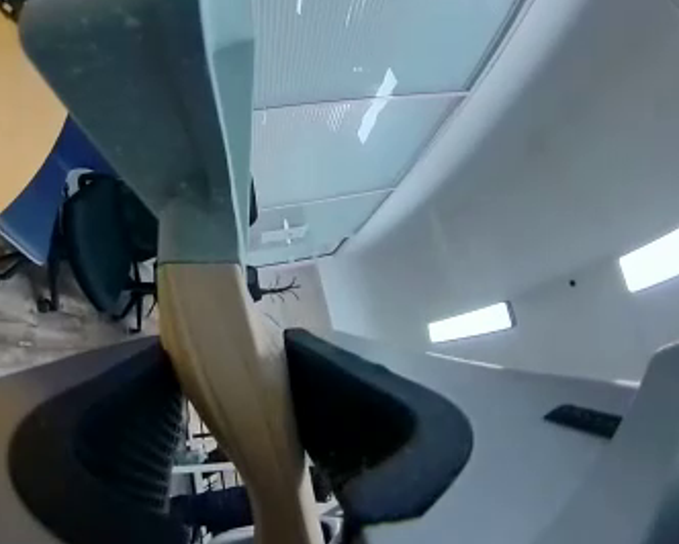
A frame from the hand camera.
Prompt: Do you have the handle in sight? (yes/no)
Response: yes

Prompt: I need to know if the surface at (367, 154) is closer than 0.9 m to the camera. (yes/no)
Response: no

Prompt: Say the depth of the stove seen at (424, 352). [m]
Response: I can't find the stove in this picture.

